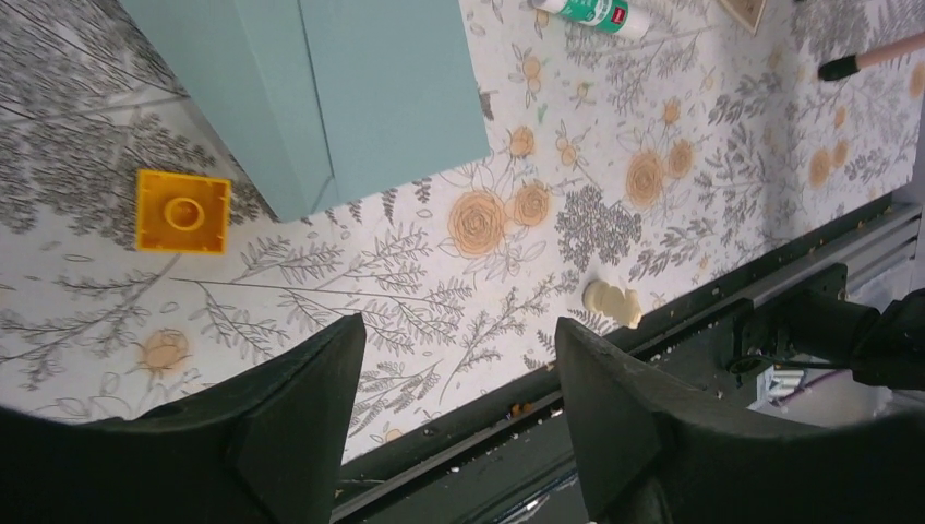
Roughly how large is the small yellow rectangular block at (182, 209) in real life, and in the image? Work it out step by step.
Actual size ≈ 3.1 cm
Endpoints: (180, 251), (184, 175)
Apparent size = √((184 − 180)² + (251 − 175)²) = 76 px
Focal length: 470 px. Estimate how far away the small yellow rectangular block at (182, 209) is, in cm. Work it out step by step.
Distance = focal length × actual size ÷ apparent size = 470 × 3.1 ÷ 76 = 19.2 cm
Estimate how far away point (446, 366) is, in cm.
29.3
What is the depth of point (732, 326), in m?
0.445
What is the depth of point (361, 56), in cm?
23.1
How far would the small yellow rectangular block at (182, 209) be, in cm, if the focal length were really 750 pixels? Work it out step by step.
Distance = focal length × actual size ÷ apparent size = 750 × 3.1 ÷ 76 = 30.6 cm
